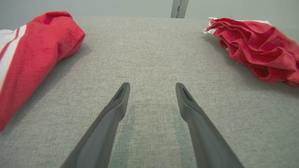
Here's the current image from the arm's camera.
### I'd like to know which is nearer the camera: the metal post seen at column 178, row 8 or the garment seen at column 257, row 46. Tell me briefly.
Going with the garment.

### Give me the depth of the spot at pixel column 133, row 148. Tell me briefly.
Around 10.3cm.

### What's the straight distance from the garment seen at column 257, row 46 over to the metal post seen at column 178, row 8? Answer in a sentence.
They're about 54.6cm apart.

